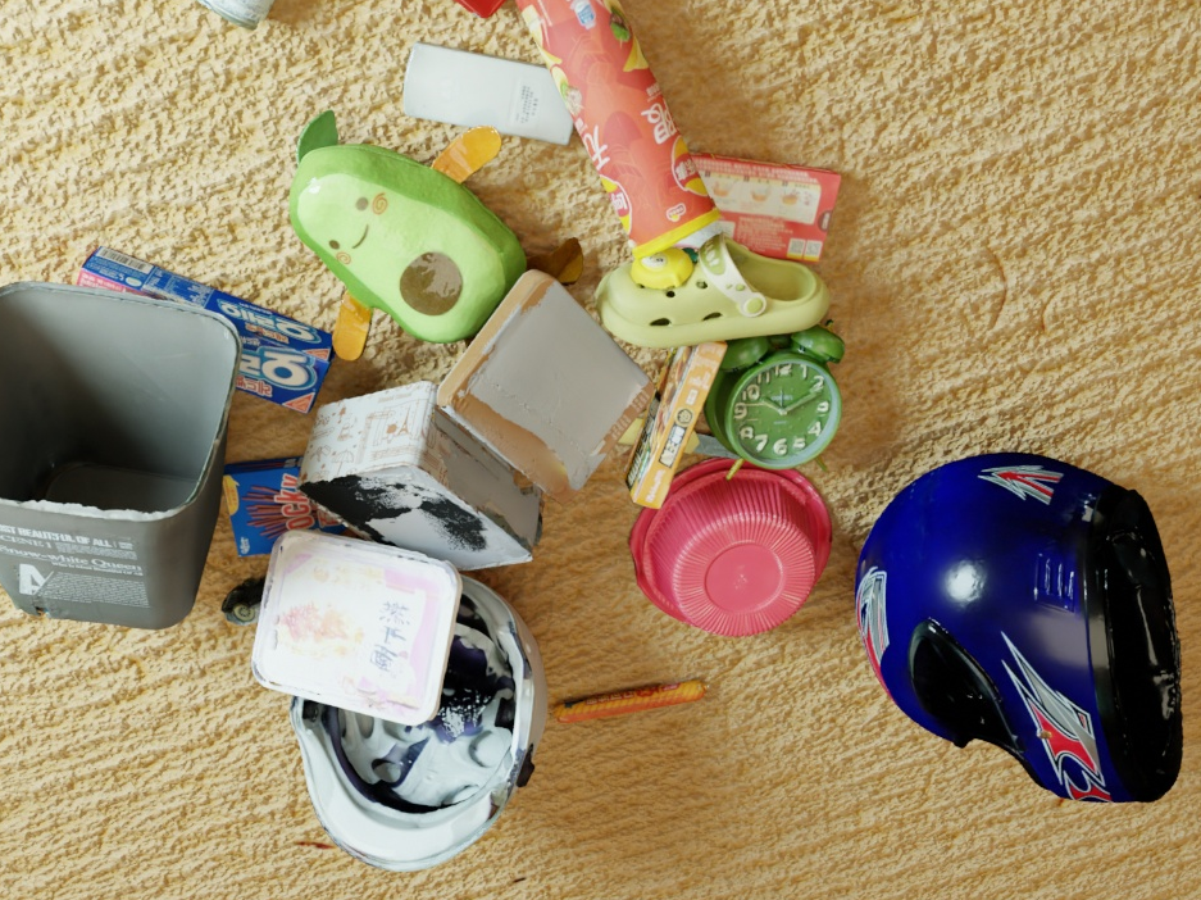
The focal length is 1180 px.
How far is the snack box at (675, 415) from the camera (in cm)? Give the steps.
Endpoints: (704, 342), (643, 507)
Actual size ≈ 15.0 cm
Size in the image = sqrt((704 - 643)^2 + (507 - 342)^2) = 176 px
Depth = focal length * actual size / size in the image = 1180 * 15.0 / 176 = 100.6 cm
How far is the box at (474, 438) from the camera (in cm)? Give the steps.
Endpoints: (558, 280), (367, 536)
Actual size ≈ 25.7 cm
Size in the image = sqrt((558 - 367)^2 + (536 - 280)^2) = 319 px
Depth = focal length * actual size / size in the image = 1180 * 25.7 / 319 = 95.1 cm
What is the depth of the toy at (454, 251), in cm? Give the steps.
Endpoints: (300, 238), (575, 240)
Actual size ≈ 21.6 cm
Size in the image = sqrt((575 - 300)^2 + (240 - 238)^2) = 275 px
Depth = focal length * actual size / size in the image = 1180 * 21.6 / 275 = 92.7 cm
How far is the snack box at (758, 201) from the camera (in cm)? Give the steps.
Endpoints: (692, 158), (840, 178)
Actual size ≈ 12.2 cm
Size in the image = sqrt((840 - 692)^2 + (178 - 158)^2) = 149 px
Depth = focal length * actual size / size in the image = 1180 * 12.2 / 149 = 96.6 cm
